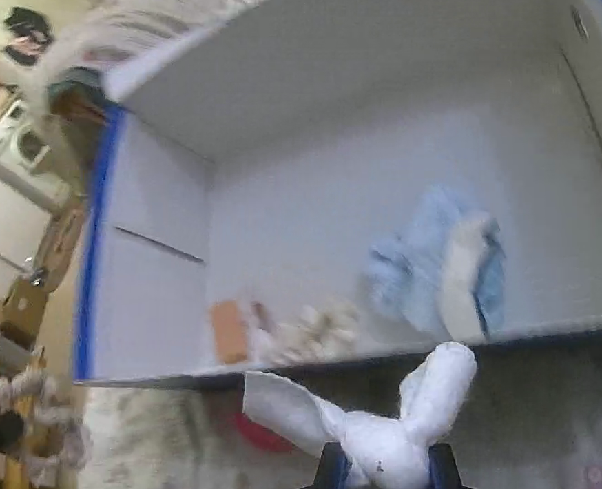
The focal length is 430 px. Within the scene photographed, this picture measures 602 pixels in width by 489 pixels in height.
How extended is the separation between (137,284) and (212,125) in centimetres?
15.6

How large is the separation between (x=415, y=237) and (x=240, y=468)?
0.637ft

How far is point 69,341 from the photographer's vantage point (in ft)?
5.37

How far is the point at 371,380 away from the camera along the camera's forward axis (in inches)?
9.72

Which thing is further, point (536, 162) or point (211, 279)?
point (211, 279)

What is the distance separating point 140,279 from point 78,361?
0.271 ft

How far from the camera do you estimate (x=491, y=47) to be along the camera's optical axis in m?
0.28

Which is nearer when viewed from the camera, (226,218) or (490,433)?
(490,433)

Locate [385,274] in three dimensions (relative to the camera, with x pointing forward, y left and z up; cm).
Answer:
(24.6, -4.9, -1.7)

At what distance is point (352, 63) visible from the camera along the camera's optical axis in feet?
1.02

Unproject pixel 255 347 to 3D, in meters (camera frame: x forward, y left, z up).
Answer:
(0.300, 0.034, -0.073)

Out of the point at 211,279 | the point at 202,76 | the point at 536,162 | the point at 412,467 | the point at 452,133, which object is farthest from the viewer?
the point at 211,279

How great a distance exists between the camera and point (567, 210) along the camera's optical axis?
225mm

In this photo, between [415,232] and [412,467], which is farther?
[415,232]

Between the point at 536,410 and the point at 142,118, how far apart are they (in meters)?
0.38

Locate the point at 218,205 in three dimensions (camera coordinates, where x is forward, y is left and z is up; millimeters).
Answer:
(397, 79, 39)

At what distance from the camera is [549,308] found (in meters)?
0.21

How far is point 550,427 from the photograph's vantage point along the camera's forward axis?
175 mm

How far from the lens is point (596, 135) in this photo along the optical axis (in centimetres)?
21.8

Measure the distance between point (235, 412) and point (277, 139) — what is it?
235 millimetres

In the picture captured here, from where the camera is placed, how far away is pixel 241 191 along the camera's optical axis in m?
0.38

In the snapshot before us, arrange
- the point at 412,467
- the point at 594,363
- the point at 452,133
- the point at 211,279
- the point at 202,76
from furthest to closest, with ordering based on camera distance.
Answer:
the point at 211,279, the point at 202,76, the point at 452,133, the point at 594,363, the point at 412,467

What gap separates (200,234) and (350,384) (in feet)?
0.69
